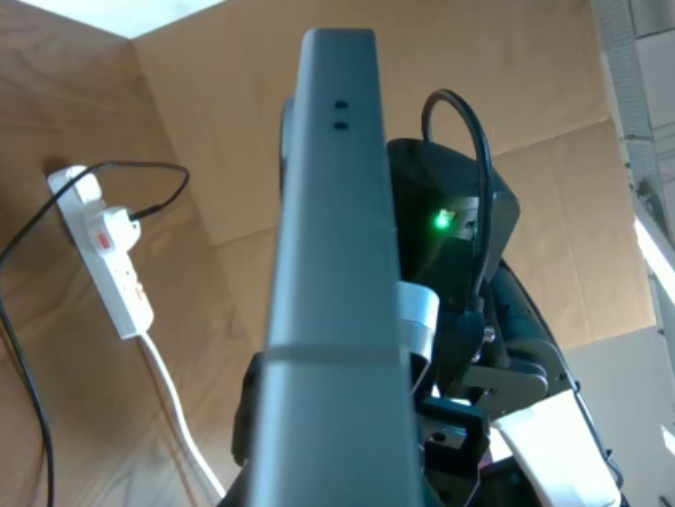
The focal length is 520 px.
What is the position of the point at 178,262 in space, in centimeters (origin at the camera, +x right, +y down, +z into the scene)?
(-26.0, 1.4, 84.8)

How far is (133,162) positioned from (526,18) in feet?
2.26

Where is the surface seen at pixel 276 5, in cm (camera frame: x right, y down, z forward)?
(-10.8, -43.6, 90.6)

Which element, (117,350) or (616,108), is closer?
(117,350)

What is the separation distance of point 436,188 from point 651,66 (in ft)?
11.57

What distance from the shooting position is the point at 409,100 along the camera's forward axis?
93.0 centimetres

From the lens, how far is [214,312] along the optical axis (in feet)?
3.07

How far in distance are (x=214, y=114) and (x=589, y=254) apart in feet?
2.46

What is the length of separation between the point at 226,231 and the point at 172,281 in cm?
25.1

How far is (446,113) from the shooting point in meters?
0.92

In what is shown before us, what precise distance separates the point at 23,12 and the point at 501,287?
0.64 metres

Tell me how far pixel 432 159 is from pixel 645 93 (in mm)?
3530

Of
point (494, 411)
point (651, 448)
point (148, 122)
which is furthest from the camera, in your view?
point (651, 448)

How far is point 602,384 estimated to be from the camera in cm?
384.5

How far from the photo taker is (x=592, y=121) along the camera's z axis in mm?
918

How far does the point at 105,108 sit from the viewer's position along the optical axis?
75.4cm

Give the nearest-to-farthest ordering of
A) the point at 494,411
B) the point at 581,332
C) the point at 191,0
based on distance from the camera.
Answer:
the point at 494,411 → the point at 191,0 → the point at 581,332

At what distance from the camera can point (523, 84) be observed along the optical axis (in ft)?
2.98

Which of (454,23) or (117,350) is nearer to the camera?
(117,350)

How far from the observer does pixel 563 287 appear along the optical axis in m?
1.00

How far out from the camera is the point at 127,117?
82.1 cm

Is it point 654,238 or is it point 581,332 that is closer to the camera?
point 581,332

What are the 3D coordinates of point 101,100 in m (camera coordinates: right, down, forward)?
(-0.345, -0.224, 0.749)
